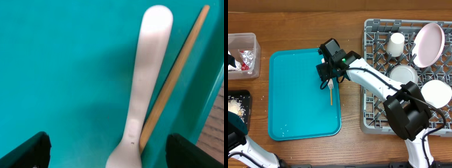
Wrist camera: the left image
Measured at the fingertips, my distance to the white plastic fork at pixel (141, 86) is 5.4 centimeters.
